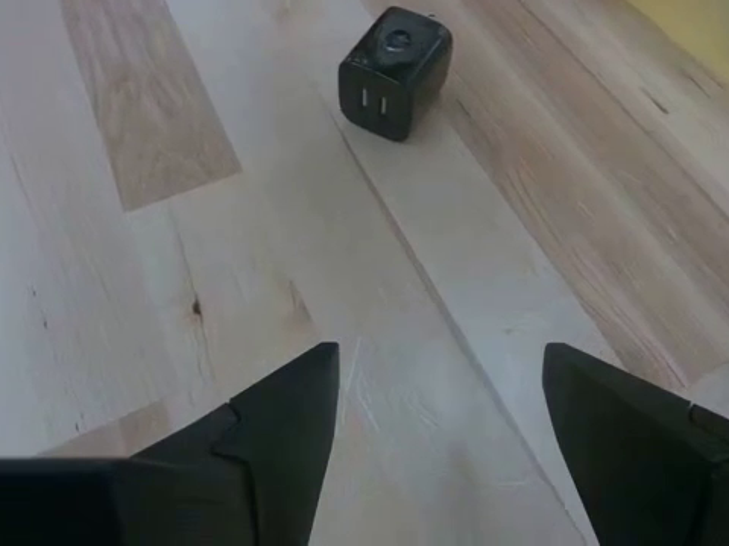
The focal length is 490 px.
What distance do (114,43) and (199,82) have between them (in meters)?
0.05

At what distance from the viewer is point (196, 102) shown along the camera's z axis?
215 millimetres

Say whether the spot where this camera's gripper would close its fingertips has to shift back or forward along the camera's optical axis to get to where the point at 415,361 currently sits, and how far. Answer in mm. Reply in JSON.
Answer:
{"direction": "forward", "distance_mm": 54}

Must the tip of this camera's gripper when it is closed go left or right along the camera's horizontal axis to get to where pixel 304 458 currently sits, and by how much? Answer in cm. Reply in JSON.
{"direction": "left", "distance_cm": 2.8}

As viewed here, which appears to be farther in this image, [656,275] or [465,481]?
[656,275]

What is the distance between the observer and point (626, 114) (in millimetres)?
212

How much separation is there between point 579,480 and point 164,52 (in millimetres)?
237

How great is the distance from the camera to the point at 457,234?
0.18 meters

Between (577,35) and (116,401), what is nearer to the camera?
(116,401)

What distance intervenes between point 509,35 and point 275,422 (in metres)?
0.23

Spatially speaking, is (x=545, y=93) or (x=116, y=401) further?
(x=545, y=93)

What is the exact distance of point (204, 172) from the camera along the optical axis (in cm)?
19.8

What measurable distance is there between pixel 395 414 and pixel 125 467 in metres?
0.12

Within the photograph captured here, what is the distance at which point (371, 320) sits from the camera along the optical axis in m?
0.17

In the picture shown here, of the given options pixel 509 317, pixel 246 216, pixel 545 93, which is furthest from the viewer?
pixel 545 93

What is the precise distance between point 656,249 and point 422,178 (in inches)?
3.71

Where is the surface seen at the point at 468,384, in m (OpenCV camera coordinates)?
(0.034, 0.036, 0.158)

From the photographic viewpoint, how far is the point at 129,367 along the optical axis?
16.3 centimetres

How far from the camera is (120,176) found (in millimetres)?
198

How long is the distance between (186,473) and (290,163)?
167 millimetres

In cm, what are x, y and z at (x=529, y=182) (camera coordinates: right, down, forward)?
(6.7, -3.7, 19.5)

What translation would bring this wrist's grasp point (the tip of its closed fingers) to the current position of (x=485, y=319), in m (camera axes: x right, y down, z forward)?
(0.024, -0.003, 0.061)

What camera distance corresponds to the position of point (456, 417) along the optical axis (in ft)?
0.50

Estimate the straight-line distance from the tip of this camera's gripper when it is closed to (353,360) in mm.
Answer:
59

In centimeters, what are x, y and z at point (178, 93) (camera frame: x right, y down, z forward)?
(-8.0, -7.8, 21.8)

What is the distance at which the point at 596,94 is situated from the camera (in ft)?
0.71

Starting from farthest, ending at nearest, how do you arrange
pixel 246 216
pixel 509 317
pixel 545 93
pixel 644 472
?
1. pixel 545 93
2. pixel 246 216
3. pixel 509 317
4. pixel 644 472
